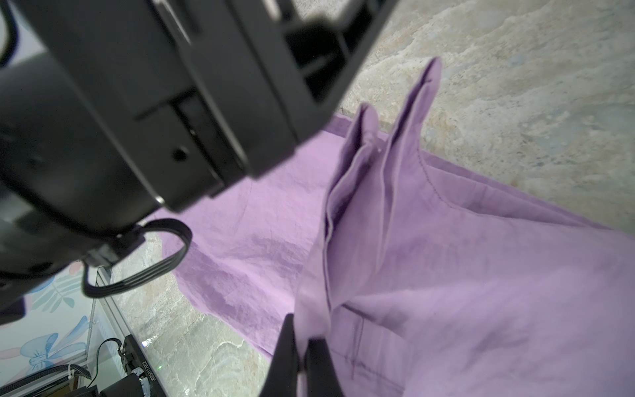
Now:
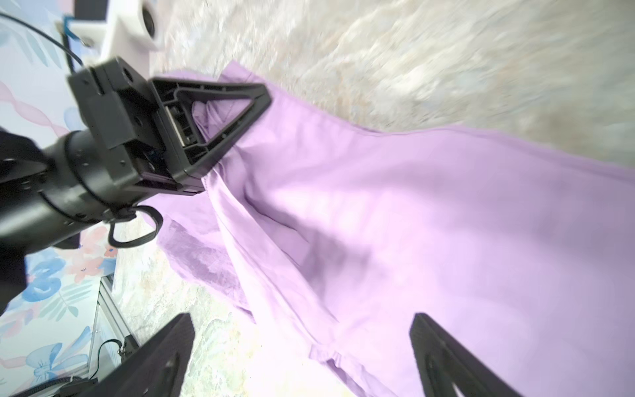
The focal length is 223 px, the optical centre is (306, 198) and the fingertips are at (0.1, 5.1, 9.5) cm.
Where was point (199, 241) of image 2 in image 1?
[212, 262]
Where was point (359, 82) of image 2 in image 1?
[440, 97]
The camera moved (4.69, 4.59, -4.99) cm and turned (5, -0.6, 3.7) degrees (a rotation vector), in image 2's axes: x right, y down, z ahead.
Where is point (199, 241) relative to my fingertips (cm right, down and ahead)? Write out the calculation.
Match in image 1: (212, 262)
Lens distortion: small
Without the rotation = (212, 262) rotated by (-5, 0.6, -3.7) degrees = (217, 289)
Disparity in y = 289 - 241 = 48 px
Pixels from centre = 289 - 198 = 91 px
Depth = (focal length * move down - pixels from centre * move ahead) / disparity = (223 * 4.59 - 91 * (-4.99)) / 48 = (1023.57 - (-454.09)) / 48 = 1477.66 / 48 = 30.8 cm
Right of the camera ~ -14.8 cm
Down from the camera ~ 5.5 cm
Offset = (right, down, depth) - fingertips = (-14.8, 5.5, 30.8) - (0.1, 5.1, 9.5) = (-14.9, 0.4, 21.3) cm
Would the fingertips close on that exact spot? no
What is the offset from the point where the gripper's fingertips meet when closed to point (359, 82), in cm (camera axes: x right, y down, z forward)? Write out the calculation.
Match in image 1: (440, 97)
Lens distortion: small
Without the rotation = (440, 97) rotated by (-5, 0.6, -3.7) degrees = (432, 111)
Disparity in x = 432 - 359 = 73 px
Pixels from centre = 432 - 306 = 126 px
Depth = (focal length * move right - pixels from centre * move ahead) / disparity = (223 * 4.69 - 126 * (-4.99)) / 73 = (1045.87 - (-628.74)) / 73 = 1674.61 / 73 = 22.9 cm
Right of the camera ~ 5.5 cm
Down from the camera ~ -11.2 cm
Offset = (right, down, depth) - fingertips = (5.5, -11.2, 22.9) - (0.1, 5.1, 9.5) = (5.4, -16.3, 13.4) cm
Would the fingertips close on that exact spot? no
